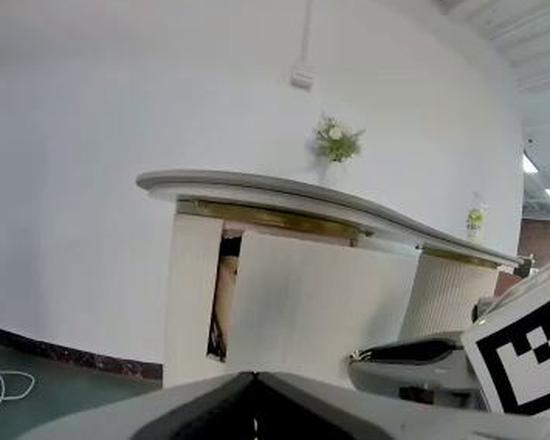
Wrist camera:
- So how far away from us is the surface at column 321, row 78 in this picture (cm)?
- 93.0 cm
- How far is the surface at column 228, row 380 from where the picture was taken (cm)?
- 8.4 cm
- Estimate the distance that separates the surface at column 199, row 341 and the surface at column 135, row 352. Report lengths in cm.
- 65.7 cm
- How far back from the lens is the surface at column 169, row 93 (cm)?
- 77.9 cm
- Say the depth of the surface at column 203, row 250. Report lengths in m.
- 0.343 m
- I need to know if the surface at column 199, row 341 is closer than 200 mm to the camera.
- Nope
